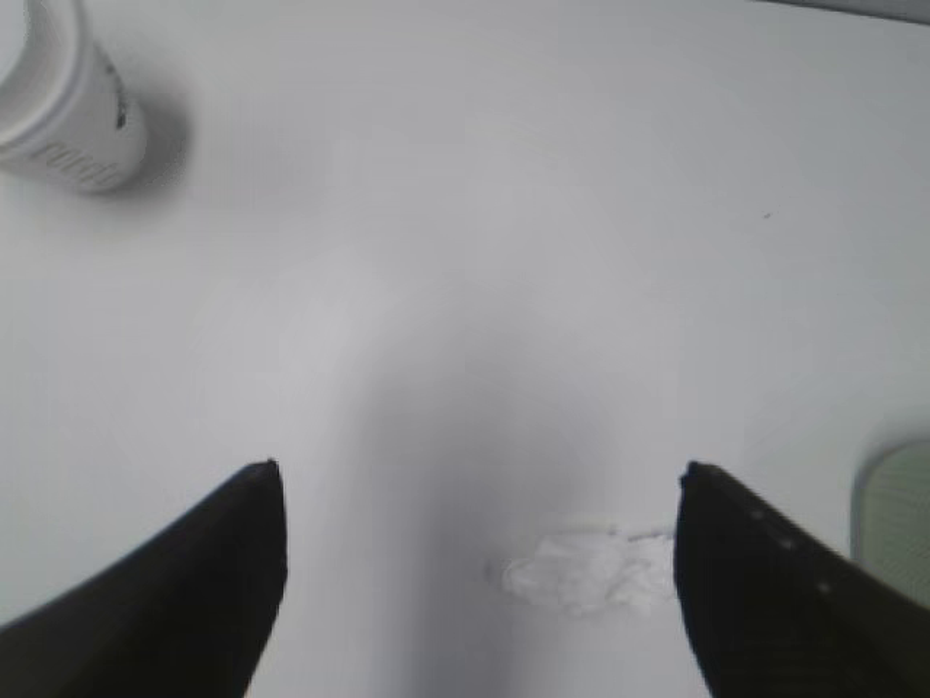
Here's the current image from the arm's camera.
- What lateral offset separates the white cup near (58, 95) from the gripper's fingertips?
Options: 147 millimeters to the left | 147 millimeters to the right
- 147 millimeters to the left
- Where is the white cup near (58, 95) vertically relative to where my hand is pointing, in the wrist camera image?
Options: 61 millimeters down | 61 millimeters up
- 61 millimeters up
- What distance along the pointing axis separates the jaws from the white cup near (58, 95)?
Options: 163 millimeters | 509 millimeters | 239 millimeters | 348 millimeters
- 163 millimeters
